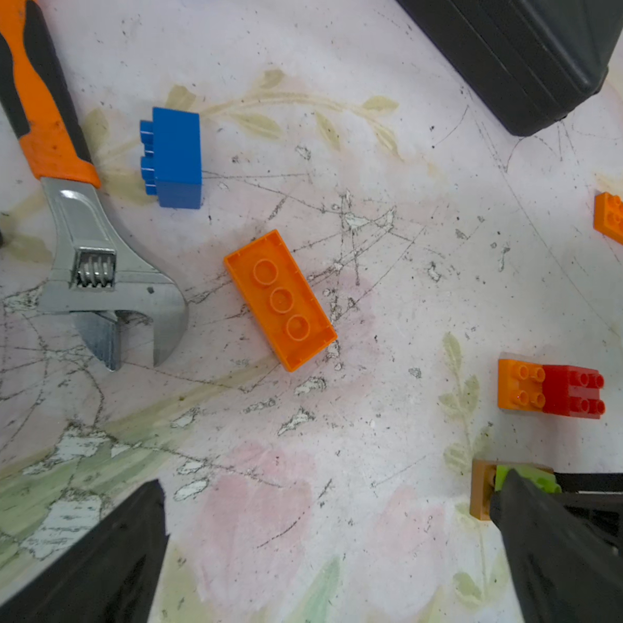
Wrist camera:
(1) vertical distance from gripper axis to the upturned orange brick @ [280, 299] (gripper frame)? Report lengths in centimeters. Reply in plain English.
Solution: Offset is 0.8 cm up.
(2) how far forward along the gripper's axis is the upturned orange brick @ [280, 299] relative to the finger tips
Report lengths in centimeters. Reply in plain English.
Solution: It's 10.1 cm.
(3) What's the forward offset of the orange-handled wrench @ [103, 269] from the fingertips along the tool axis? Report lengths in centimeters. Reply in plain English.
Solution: Approx. 8.1 cm.
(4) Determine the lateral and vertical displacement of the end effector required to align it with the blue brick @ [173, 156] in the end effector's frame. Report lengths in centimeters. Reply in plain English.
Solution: To center the blue brick @ [173, 156] on the tool axis, the gripper moves 7.0 cm to the left and 7.3 cm up.
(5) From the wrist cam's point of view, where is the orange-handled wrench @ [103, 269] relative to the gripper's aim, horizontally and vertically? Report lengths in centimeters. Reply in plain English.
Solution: That's 10.2 cm to the left and 3.1 cm up.
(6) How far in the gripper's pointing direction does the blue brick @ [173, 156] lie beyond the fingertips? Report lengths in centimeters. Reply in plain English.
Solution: 10.0 cm along the approach axis.
